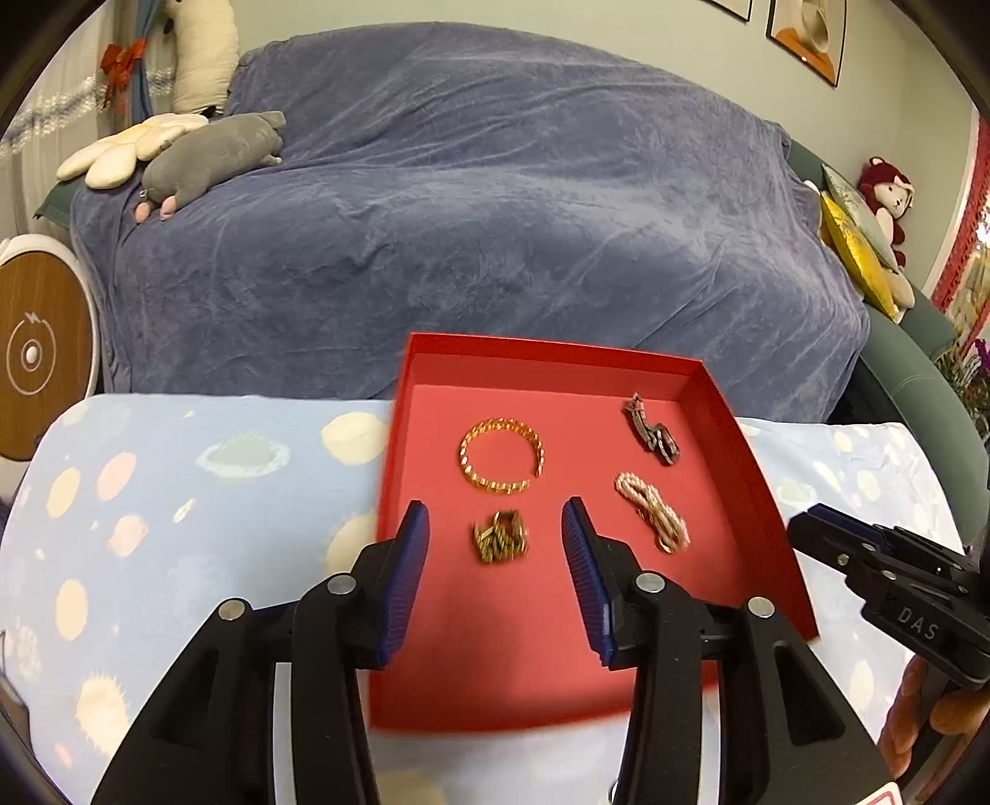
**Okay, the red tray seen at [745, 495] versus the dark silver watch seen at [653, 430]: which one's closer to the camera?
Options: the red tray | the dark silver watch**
the red tray

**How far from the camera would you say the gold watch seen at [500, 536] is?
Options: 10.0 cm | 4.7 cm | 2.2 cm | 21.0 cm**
21.0 cm

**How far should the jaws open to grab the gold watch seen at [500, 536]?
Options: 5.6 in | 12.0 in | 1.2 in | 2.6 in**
1.2 in

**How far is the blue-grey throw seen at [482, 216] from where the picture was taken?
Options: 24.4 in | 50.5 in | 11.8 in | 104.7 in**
24.4 in

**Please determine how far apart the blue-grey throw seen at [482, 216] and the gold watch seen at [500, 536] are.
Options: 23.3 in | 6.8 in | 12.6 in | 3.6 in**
23.3 in

